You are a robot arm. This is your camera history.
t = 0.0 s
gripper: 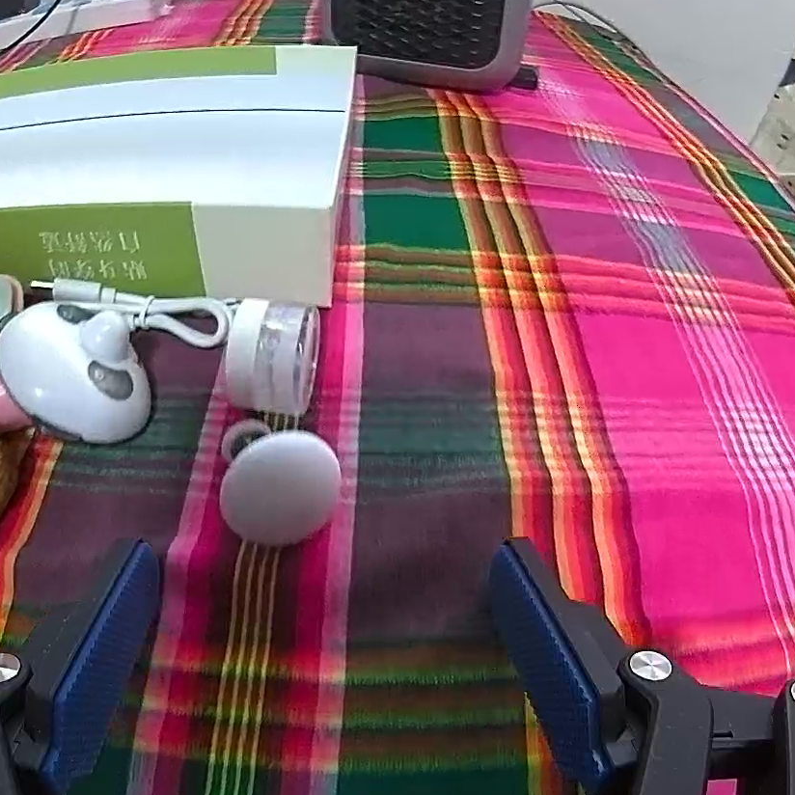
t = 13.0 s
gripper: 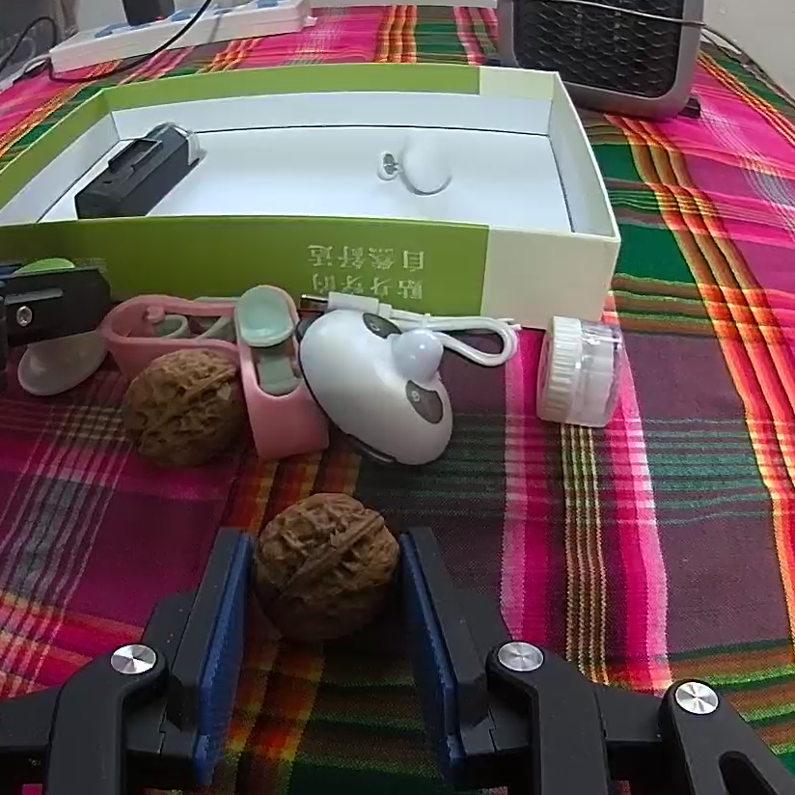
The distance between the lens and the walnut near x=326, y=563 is 4.2 inches.
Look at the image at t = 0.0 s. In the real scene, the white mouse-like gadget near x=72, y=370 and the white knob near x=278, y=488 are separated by 2.2 inches, point to point.
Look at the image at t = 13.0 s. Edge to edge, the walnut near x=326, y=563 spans 1.2 inches.
